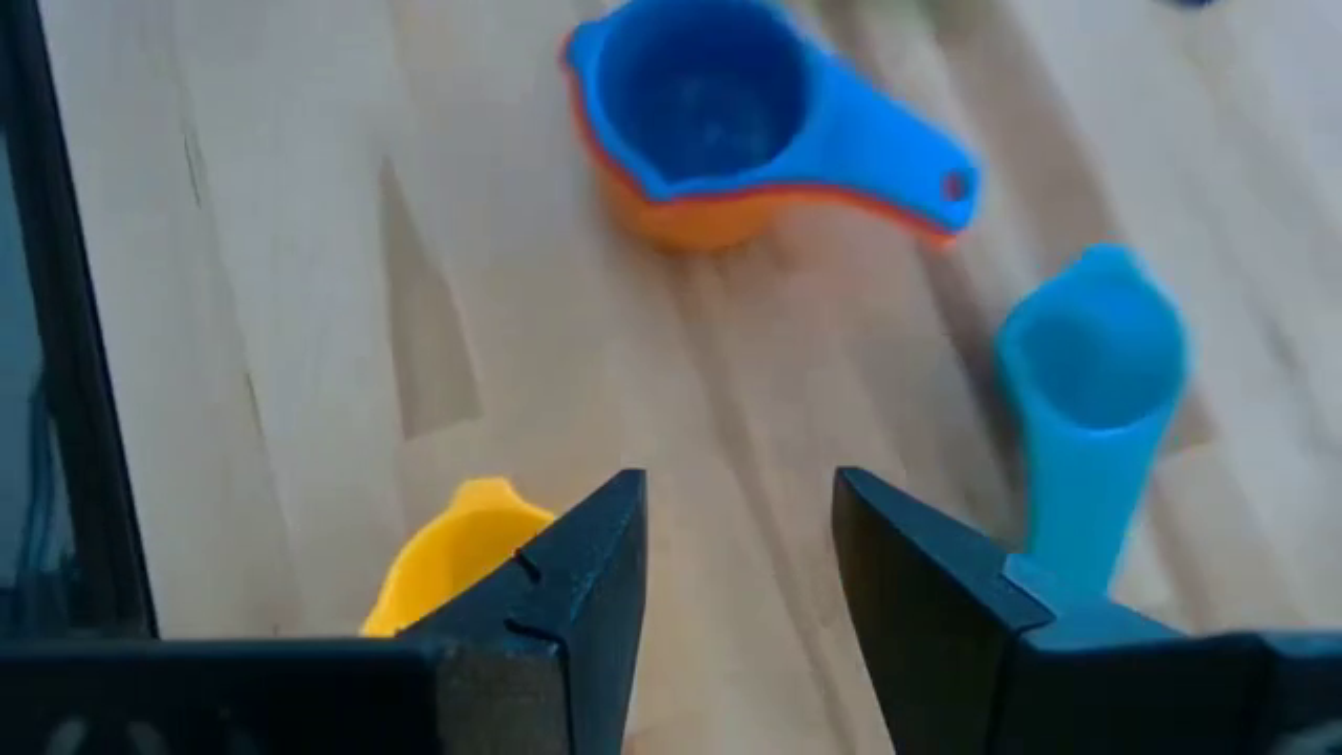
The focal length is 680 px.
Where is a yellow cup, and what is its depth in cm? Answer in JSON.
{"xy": [487, 523], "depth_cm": 22.1}
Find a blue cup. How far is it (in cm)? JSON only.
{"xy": [1093, 344], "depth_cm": 25.3}
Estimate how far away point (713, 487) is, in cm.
25.8
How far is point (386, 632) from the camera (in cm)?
21.6
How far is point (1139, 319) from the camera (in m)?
0.242
